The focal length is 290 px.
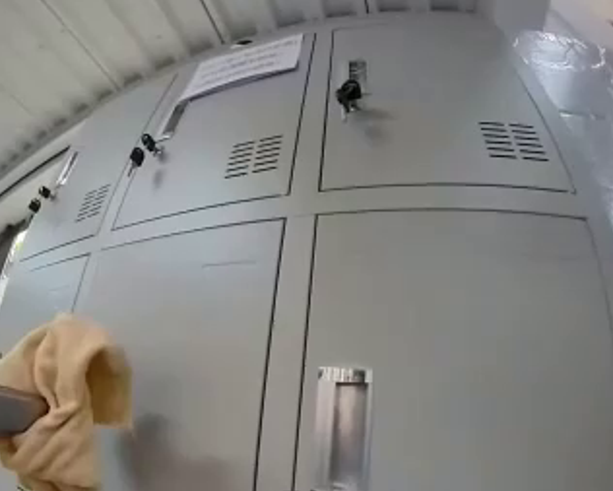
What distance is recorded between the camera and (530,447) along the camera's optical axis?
0.465ft

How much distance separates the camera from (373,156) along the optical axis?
31.8 centimetres

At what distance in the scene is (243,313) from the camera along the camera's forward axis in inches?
9.95

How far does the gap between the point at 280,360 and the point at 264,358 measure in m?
0.014

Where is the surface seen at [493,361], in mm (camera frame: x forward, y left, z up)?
(182, -140, -77)

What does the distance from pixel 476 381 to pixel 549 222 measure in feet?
0.550

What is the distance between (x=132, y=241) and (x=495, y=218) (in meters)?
0.398

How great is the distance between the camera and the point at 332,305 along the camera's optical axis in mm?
236

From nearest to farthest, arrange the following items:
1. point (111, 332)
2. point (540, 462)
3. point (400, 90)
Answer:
point (540, 462)
point (111, 332)
point (400, 90)

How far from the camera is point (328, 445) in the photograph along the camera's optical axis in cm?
17.6

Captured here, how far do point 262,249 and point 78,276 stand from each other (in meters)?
0.281

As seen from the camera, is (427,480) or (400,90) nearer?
(427,480)

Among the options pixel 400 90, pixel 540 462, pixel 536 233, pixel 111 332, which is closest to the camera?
pixel 540 462

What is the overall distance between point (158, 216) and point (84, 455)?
28.2 centimetres

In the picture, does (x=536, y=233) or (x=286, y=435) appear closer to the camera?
(x=286, y=435)

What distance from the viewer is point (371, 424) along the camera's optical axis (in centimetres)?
17.9

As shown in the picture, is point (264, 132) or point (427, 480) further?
point (264, 132)

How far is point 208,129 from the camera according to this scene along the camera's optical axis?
0.432 metres

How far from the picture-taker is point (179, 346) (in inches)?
9.91

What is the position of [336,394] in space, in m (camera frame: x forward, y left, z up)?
(0.196, -0.023, -0.109)

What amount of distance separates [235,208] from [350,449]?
0.857ft

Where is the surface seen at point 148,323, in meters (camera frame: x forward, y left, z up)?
(0.276, 0.165, -0.072)

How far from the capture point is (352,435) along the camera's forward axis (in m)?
0.177
